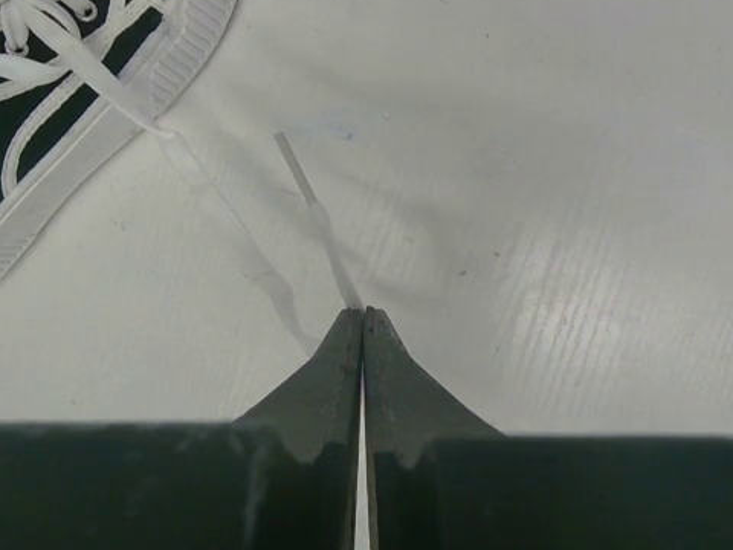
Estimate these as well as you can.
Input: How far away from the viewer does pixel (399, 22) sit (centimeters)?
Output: 25.4 cm
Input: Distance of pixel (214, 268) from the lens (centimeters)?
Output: 27.7 cm
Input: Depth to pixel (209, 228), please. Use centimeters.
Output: 27.6 cm
